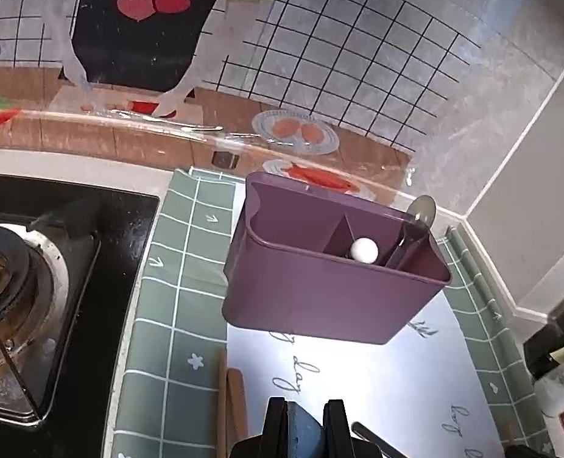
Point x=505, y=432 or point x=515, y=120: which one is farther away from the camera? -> point x=515, y=120
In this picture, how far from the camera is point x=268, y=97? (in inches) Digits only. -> 17.8
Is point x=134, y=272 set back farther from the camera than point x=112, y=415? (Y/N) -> Y.
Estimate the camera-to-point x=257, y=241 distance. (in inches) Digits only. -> 10.3
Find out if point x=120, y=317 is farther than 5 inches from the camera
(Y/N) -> Y.
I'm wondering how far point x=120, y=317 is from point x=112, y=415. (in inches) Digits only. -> 3.4
